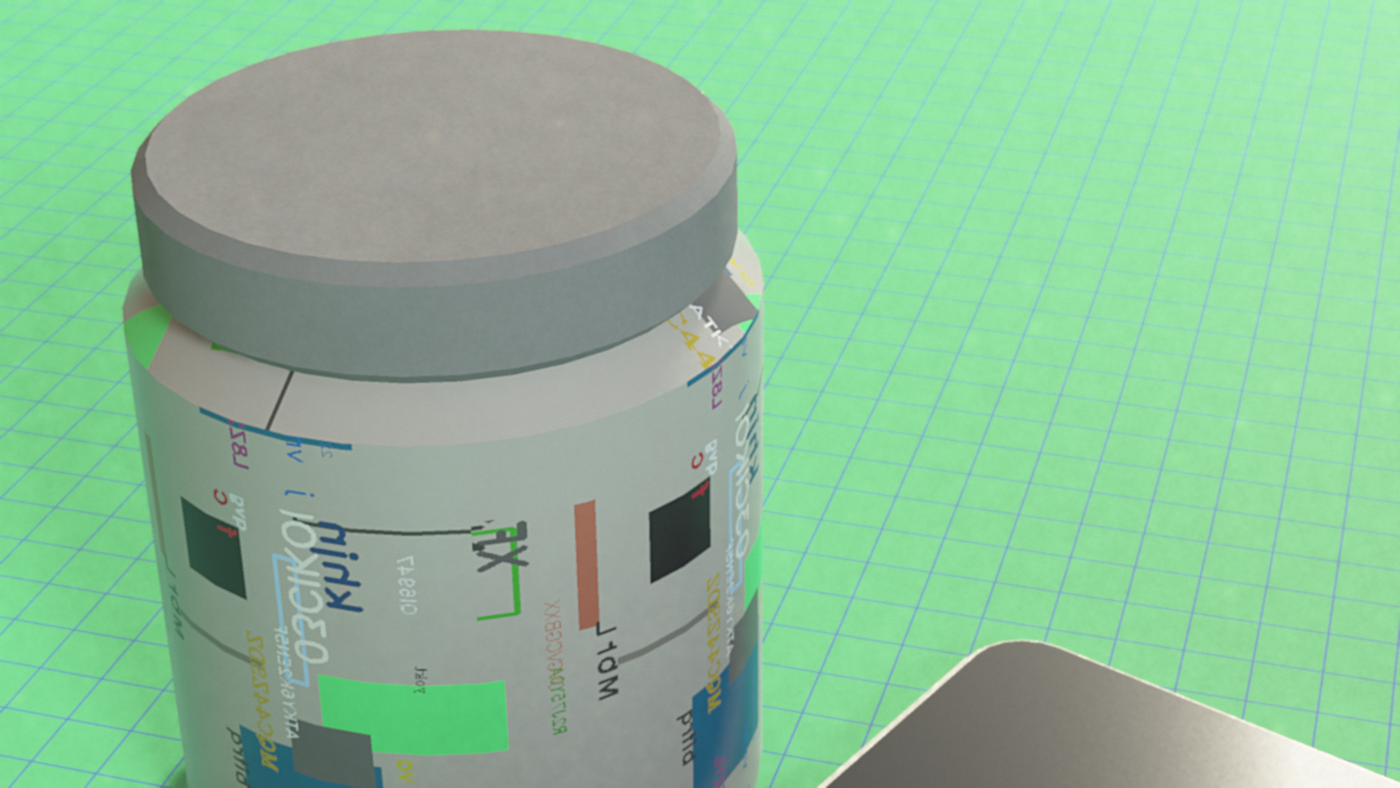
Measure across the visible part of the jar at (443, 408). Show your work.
Physical size ≈ 7.5 cm
Edges: (135, 408), (762, 408)
Size in pixels = 762 − 135 = 627 px
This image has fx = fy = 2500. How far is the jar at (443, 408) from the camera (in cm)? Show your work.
Distance from the camera = focal length × physical size / size in pixels = 2500 × 7.5 / 627 = 29.9 cm
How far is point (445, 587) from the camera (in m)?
0.284
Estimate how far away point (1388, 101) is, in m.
0.551
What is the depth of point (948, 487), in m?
0.413
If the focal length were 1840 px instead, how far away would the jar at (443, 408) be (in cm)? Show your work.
Distance from the camera = focal length × physical size / size in pixels = 1840 × 7.5 / 627 = 22.0 cm
